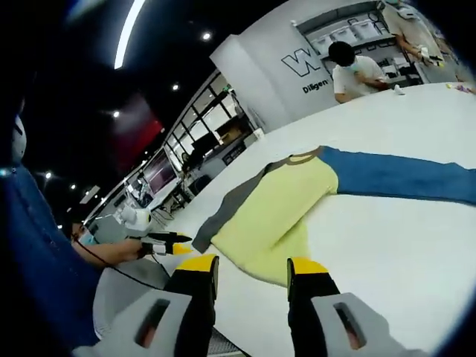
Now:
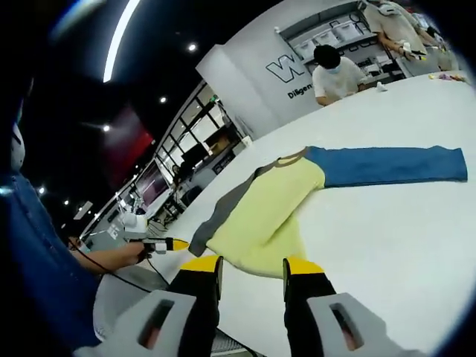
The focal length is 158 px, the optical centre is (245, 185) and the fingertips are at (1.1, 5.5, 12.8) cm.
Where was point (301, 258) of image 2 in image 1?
[306, 258]
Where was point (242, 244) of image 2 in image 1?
[248, 244]
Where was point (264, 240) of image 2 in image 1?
[271, 243]
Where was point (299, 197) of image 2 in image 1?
[310, 201]
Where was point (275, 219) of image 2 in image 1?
[285, 219]
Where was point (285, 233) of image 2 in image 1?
[293, 238]
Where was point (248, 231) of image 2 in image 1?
[255, 231]
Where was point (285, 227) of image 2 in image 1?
[293, 232]
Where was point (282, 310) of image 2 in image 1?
[287, 311]
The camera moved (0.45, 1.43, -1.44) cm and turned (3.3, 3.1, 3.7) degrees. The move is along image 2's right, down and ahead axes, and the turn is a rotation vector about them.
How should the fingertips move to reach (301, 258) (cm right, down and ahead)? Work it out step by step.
In image 1: (306, 258)
Lens distortion: too large to triangulate
Depth by eye ≈ 19.1 cm
Right of the camera ≈ 7.7 cm
Down from the camera ≈ 10.1 cm
Offset = (right, down, depth) − fingertips = (7.7, 10.1, 19.1) − (1.1, 5.5, 12.8) = (6.6, 4.6, 6.3) cm
Between the fingers? no
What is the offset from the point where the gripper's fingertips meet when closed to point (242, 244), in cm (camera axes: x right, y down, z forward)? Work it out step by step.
In image 1: (248, 244)
Lens distortion: small
With the camera's turn undone = (248, 244) rotated by (-3.3, -3.1, -3.7) degrees = (244, 255)
Shift in y = 255 − 244 = 11 px
Pixels from centre = 255 − 185 = 70 px
Depth = (focal length × move down − pixels from centre × move ahead) / shift = (158 × 1.43 − 70 × (-1.44)) / 11 = (225.94 − (-100.8)) / 11 = 326.74 / 11 = 29.7 cm
Right of the camera ≈ -0.5 cm
Down from the camera ≈ 11.8 cm
Offset = (right, down, depth) − fingertips = (-0.5, 11.8, 29.7) − (1.1, 5.5, 12.8) = (-1.6, 6.3, 16.9) cm
Between the fingers? no
